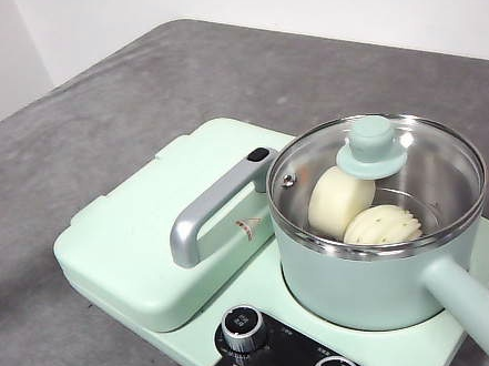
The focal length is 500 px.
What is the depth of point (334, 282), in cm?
35.8
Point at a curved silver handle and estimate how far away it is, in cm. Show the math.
Position in the image: (251, 169)
Edges: (172, 256), (271, 148)
Span in pixels = √((271 − 172)² + (256 − 148)²) = 147 px
Real span ≈ 13.2 cm
Depth = focal length × real span ÷ span in pixels = 500 × 13.2 ÷ 147 = 44.9 cm
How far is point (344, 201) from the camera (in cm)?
39.1
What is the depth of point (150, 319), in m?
0.407
